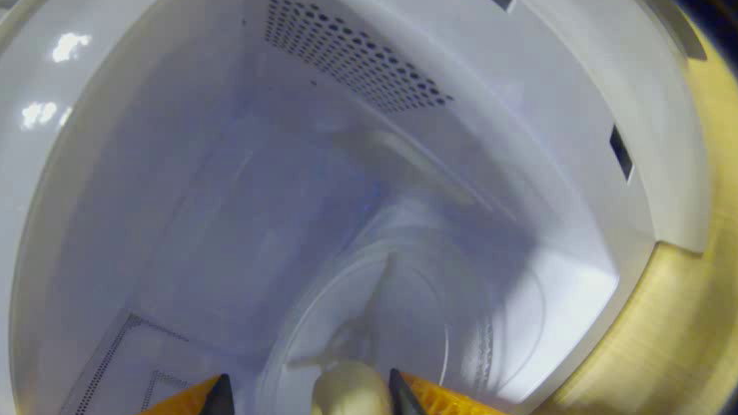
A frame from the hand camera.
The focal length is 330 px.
Q1. Give the depth of the spot at 399,409 relative to the camera. [cm]
A1. Around 10.6 cm.

Q2. Please tell me the depth of the spot at 374,48 as seen from the camera. [cm]
A2. Around 8.0 cm.

Q3. How far from the spot at 471,92 is the spot at 181,409? [cm]
A3. Around 14.5 cm.

Q4. Estimate, in the real 3D scene, the distance from the spot at 399,409 to the spot at 423,396. [cm]
A4. Around 1.2 cm.

Q5. In terms of depth, which comes first from the camera: the spot at 549,273 or the spot at 424,77?
A5. The spot at 424,77.

